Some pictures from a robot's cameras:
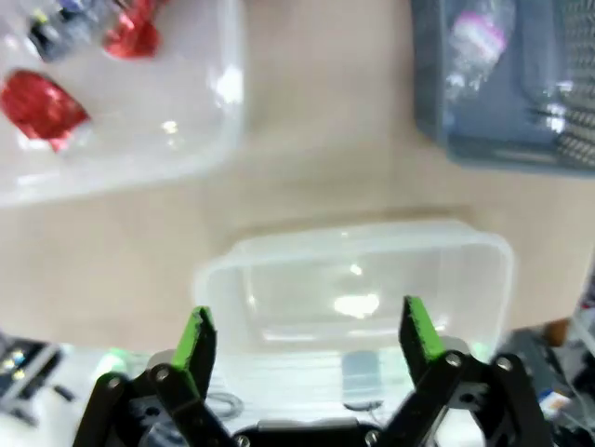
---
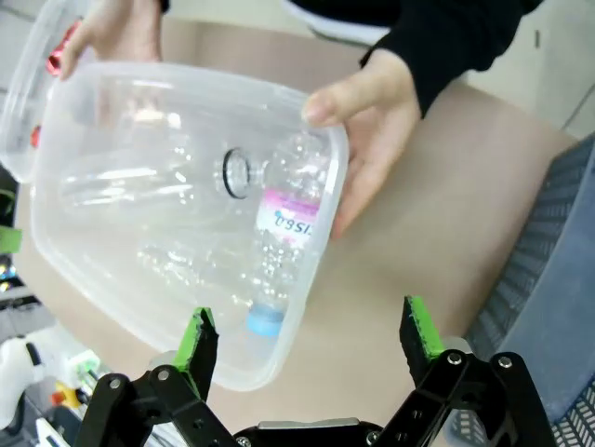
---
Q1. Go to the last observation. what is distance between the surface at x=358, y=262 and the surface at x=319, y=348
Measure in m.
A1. 0.114 m

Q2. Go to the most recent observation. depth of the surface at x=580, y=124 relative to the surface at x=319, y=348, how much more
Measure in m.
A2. 0.543 m

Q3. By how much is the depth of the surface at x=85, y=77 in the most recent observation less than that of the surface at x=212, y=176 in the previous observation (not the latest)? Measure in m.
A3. 0.111 m

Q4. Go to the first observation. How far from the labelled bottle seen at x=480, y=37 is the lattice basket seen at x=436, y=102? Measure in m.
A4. 0.129 m

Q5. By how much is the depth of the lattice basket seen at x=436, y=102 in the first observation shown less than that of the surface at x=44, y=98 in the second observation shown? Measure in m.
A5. 0.289 m

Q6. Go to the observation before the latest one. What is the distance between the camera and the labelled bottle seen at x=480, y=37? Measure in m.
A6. 0.271 m

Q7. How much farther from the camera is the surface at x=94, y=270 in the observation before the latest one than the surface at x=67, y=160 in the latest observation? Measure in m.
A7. 0.136 m

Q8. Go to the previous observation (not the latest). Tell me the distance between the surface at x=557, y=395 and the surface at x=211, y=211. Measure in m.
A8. 1.634 m

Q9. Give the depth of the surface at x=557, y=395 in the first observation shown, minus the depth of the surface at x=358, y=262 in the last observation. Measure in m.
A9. 0.704 m

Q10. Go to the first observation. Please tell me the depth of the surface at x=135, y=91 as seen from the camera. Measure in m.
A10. 0.347 m

